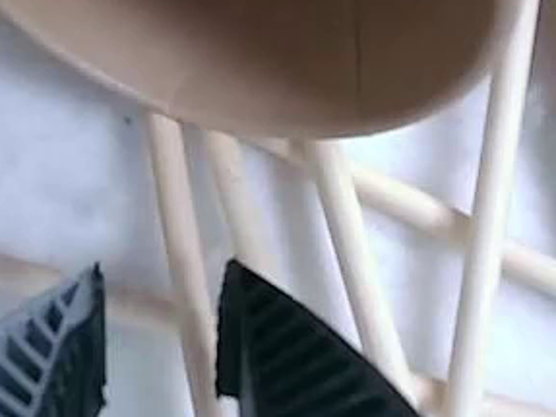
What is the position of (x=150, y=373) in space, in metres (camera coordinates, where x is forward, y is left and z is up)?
(0.136, 0.019, -0.025)

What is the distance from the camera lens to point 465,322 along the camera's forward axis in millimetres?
138

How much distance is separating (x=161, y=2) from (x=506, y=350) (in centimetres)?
7.3

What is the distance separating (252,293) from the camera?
0.411ft

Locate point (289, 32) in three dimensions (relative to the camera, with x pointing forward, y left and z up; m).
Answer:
(0.122, -0.002, 0.024)

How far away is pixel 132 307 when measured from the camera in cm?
13.6

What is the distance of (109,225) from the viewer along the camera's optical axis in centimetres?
13.8

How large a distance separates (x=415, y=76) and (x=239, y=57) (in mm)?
27

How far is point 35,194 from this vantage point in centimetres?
13.7

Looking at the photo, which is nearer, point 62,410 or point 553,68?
point 62,410

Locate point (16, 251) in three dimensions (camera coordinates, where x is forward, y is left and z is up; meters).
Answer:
(0.136, 0.041, -0.007)

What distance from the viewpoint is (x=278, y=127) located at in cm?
11.4

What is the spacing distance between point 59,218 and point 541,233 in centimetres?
7.4

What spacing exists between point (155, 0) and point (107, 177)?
0.031 meters

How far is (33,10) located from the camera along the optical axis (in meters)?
0.109

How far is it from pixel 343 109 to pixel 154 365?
5.1 centimetres

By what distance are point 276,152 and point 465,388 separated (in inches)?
1.71

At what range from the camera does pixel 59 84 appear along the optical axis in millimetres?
138

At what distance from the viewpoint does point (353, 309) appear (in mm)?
136
